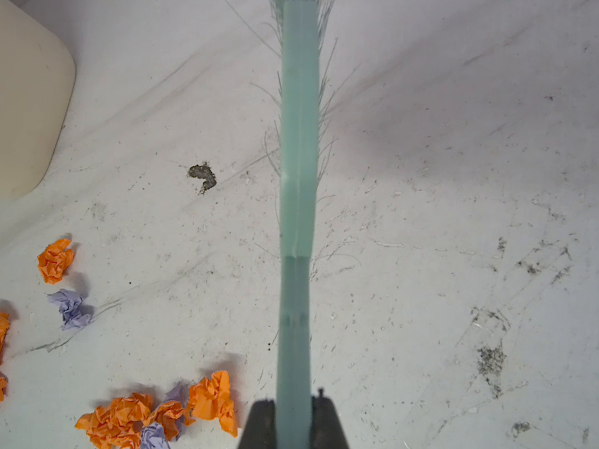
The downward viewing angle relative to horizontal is 69°.
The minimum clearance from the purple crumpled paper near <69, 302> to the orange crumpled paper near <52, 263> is 2.4cm.
